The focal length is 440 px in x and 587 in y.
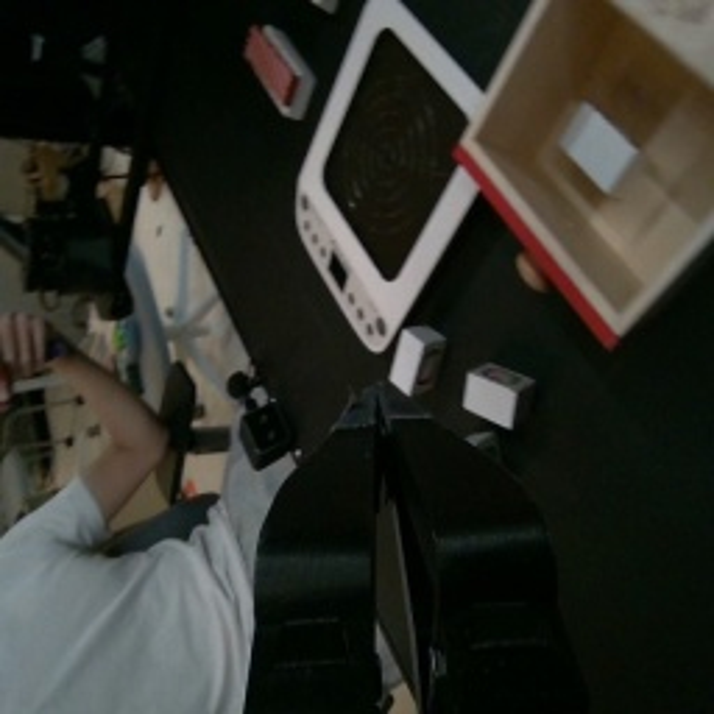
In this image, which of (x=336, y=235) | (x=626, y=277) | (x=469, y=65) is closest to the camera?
(x=626, y=277)

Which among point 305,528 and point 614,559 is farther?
point 614,559

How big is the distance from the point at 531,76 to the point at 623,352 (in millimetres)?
142

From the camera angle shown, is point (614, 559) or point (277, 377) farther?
point (277, 377)

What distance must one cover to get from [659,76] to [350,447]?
283 mm

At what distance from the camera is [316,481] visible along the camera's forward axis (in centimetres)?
8.9

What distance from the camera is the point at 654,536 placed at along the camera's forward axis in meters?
0.272

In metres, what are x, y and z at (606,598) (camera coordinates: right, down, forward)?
(0.168, 0.124, 0.294)

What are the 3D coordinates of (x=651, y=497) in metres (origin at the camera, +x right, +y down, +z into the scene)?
(0.183, 0.067, 0.271)

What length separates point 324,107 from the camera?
458mm

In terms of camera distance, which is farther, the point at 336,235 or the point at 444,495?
the point at 336,235

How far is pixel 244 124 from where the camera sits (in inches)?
21.63

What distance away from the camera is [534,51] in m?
0.250

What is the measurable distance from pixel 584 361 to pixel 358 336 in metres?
0.212

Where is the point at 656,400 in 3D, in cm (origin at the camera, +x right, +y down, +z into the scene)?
(18.2, 2.1, 26.6)

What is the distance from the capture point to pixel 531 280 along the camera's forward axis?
0.303 m

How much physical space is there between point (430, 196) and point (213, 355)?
5.137 ft

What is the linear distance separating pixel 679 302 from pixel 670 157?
6.6 cm

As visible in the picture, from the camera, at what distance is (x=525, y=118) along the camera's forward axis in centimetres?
27.9

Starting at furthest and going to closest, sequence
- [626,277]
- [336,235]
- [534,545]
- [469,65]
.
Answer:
[336,235] > [469,65] > [626,277] > [534,545]

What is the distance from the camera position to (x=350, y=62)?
1.381 feet

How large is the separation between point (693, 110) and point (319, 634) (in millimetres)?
306

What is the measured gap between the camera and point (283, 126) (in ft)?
1.647
